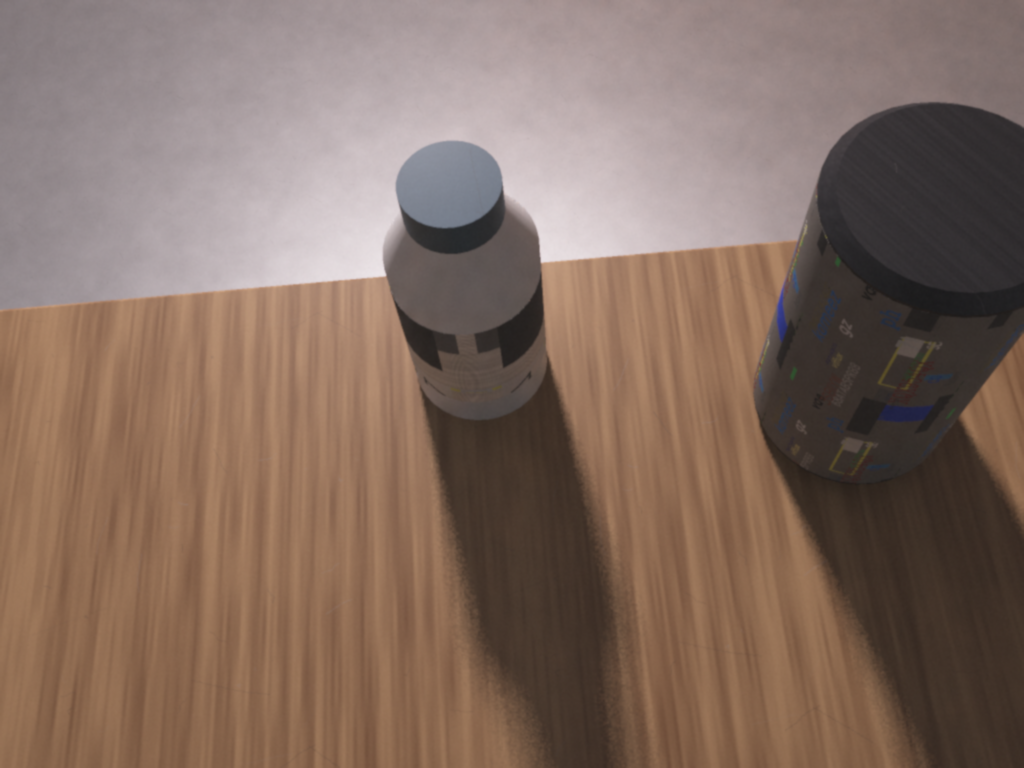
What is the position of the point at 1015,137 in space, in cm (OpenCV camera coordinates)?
(13.0, -6.3, 27.3)

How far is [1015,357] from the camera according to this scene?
38.0 centimetres

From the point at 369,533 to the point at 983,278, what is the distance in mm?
210

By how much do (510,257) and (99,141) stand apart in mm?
1506

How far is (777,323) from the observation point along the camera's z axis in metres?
0.328

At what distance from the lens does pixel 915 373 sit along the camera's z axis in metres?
0.284

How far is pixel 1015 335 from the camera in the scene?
276 millimetres

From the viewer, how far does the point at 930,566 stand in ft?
1.142

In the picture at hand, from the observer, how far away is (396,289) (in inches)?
12.57

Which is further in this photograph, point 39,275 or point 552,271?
point 39,275

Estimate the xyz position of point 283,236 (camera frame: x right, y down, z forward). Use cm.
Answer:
(-33.1, -21.3, 153.6)

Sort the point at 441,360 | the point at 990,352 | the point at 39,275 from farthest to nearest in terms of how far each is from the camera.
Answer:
the point at 39,275
the point at 441,360
the point at 990,352

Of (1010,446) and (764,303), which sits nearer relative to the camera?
(1010,446)

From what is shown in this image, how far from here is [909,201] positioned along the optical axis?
266mm

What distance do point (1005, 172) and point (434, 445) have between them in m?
0.202

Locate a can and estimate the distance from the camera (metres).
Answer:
(896, 291), 0.258 metres

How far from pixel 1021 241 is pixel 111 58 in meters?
1.713

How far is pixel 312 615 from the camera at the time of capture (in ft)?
1.158
